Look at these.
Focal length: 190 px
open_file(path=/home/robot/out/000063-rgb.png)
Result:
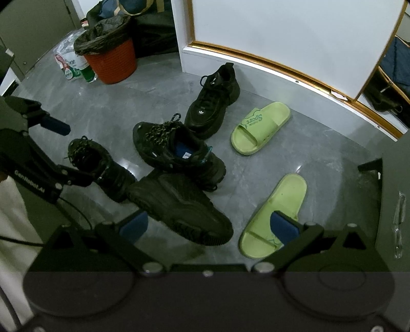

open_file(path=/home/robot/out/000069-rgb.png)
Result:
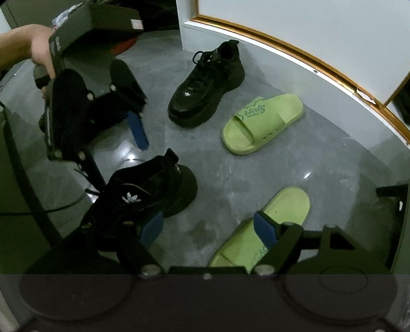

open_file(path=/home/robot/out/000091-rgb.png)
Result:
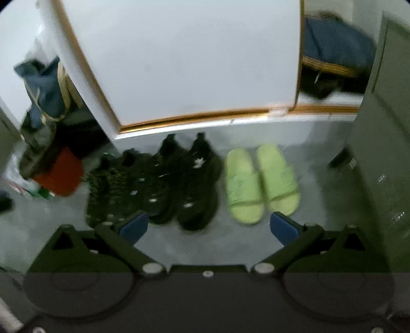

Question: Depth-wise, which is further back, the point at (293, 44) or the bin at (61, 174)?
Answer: bin at (61, 174)

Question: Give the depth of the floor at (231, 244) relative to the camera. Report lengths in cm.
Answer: 45.4

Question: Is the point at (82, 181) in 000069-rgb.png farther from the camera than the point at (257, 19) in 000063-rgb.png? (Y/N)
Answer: Y.

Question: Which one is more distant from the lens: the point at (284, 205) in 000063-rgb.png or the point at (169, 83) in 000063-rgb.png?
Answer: point at (169, 83) in 000063-rgb.png

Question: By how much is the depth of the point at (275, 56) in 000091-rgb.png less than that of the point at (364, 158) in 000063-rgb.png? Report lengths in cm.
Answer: 6.9

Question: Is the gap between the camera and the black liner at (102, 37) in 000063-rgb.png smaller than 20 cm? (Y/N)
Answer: N.

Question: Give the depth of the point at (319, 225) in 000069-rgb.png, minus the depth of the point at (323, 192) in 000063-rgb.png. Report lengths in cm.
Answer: -8.0

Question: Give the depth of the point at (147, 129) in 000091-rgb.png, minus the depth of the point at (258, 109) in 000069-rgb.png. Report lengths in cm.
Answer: 17.7

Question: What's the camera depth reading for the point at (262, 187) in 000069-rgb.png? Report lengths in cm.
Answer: 39.2

